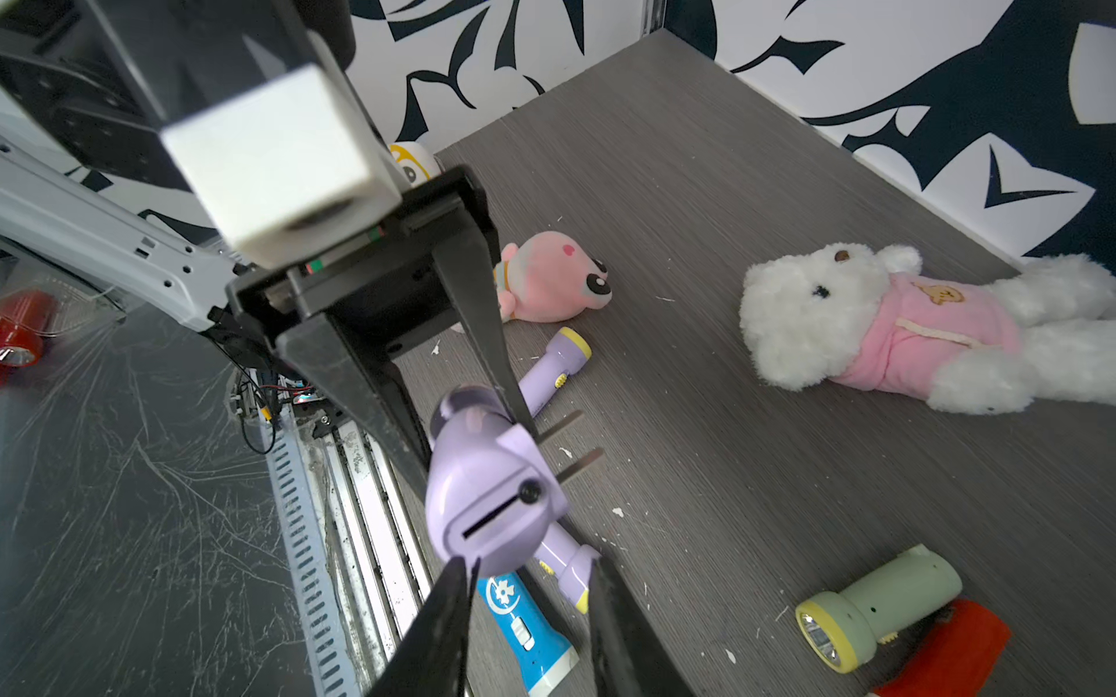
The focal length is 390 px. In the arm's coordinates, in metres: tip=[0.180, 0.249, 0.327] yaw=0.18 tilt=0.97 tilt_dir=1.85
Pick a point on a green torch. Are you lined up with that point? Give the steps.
Green torch: at (850, 620)
Spot straight below the gripper: (589, 580)
Gap right in the image: about 0.195 m
Gap up in the image: about -0.024 m
Image right, in the arm's axes = (cos(yaw), sin(yaw)) = (cos(0.18), sin(0.18)) = (0.984, 0.179)
Image up, in the arm's axes = (-sin(yaw), cos(yaw)) = (-0.179, 0.984)
Move = gap right * image right + gap up * image up = 0.195 * (0.984, 0.179) + (-0.024) * (-0.179, 0.984) = (0.196, 0.011) m
New position = tip + move = (0.180, 0.249) + (0.196, 0.011) = (0.376, 0.260) m
Length of the move = sqrt(0.196^2 + 0.011^2) = 0.196 m
Lined up (within 0.02 m)? 0.196 >= 0.02, so no
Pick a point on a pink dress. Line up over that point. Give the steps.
Pink dress: at (936, 318)
Spot straight below the gripper: (589, 580)
Gap right in the image: about 0.300 m
Gap up in the image: about 0.178 m
Image right, in the arm's axes = (cos(yaw), sin(yaw)) = (cos(0.18), sin(0.18)) = (0.984, 0.179)
Image up, in the arm's axes = (-sin(yaw), cos(yaw)) = (-0.179, 0.984)
Move = gap right * image right + gap up * image up = 0.300 * (0.984, 0.179) + 0.178 * (-0.179, 0.984) = (0.263, 0.229) m
New position = tip + move = (0.180, 0.249) + (0.263, 0.229) = (0.443, 0.478) m
Length of the move = sqrt(0.263^2 + 0.229^2) = 0.349 m
Lined up before the move (within 0.02 m)? 0.349 >= 0.02, so no
